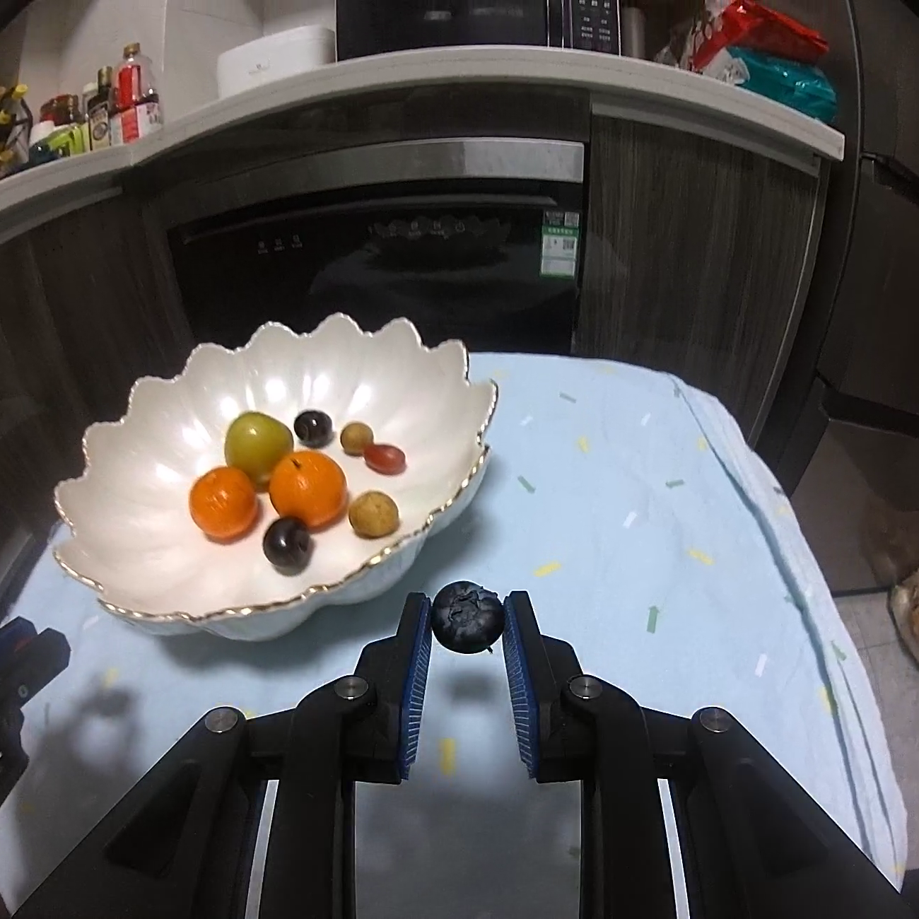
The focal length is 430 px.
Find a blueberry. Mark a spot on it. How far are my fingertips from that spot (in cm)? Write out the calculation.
Where the fingertips would meet: at (469, 607), depth: about 12.9 cm
Blueberry: at (469, 617), depth: about 11.5 cm
Forward = object depth - fingertip depth = 11.5 - 12.9 = -1.4 cm
Right of the fingertips: about 0.0 cm
Down from the fingertips: about -0.1 cm
Straight-line distance = sqrt(forward^2 + right^2 + down^2) = sqrt((-1.4)^2 + 0.0^2 + (-0.1)^2) = 1.4 cm
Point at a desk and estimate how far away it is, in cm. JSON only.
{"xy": [637, 495], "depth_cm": 26.4}
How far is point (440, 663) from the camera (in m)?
0.189
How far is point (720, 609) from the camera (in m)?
0.195
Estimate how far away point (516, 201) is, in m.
0.422
